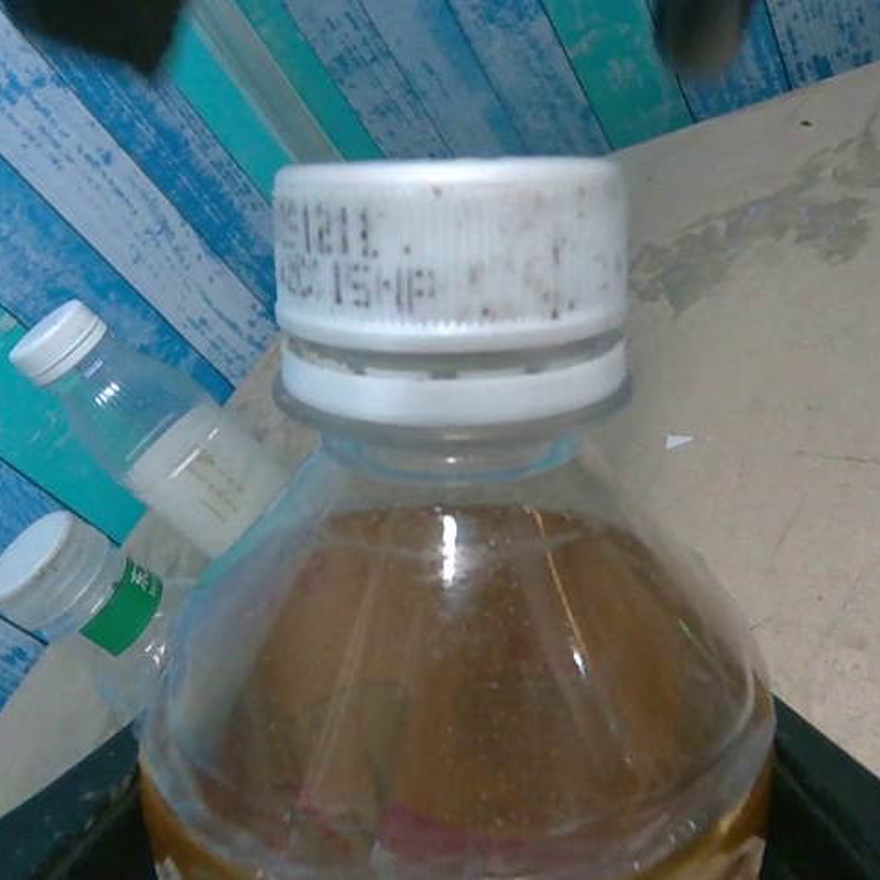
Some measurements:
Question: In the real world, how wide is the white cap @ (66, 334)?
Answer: Around 1.5 in

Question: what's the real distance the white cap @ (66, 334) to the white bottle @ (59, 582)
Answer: Around 4.7 in

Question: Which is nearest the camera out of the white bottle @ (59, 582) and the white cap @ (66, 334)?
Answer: The white bottle

